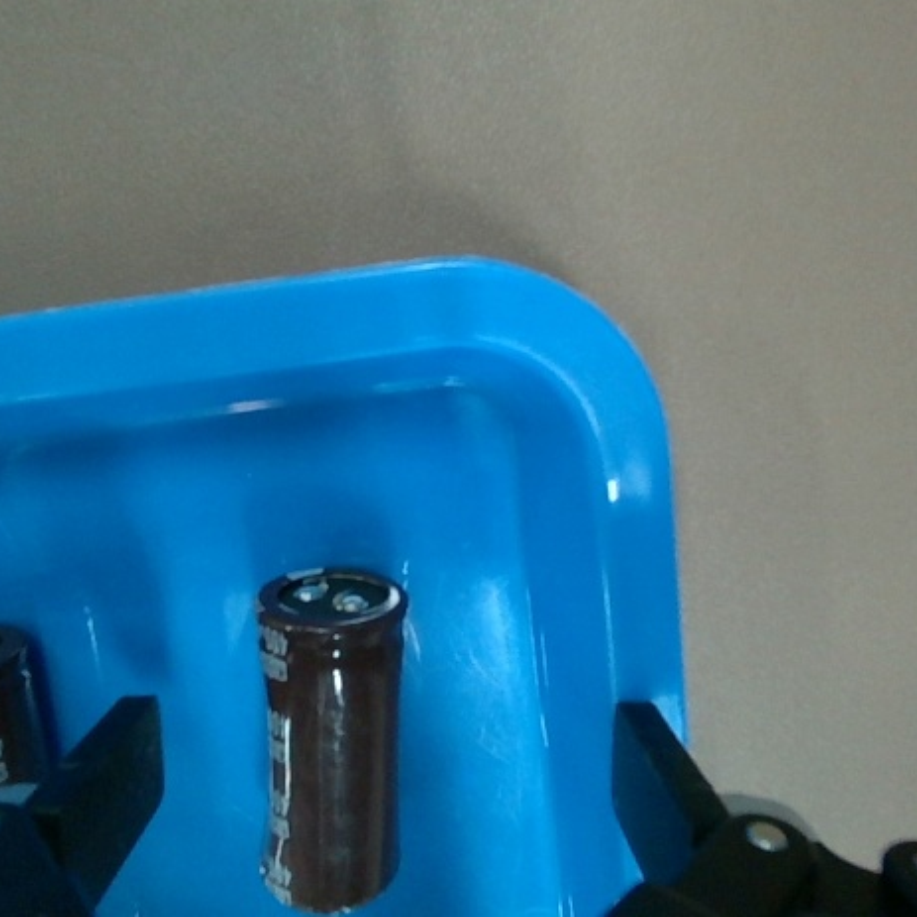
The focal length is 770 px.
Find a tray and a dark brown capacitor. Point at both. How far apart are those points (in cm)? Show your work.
Tray: at (589, 363), depth ≈ 12.5 cm
Dark brown capacitor: at (333, 761), depth ≈ 14.0 cm
Offset in the image plane ≈ 8.3 cm
Depth offset = 14.0 - 12.5 = 1.5 cm
Distance = √(offset in the image plane² + depth offset²) = √(8.3² + 1.5²) = 8.4 cm
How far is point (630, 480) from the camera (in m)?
0.129
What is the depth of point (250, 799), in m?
0.174
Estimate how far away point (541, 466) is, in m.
0.151
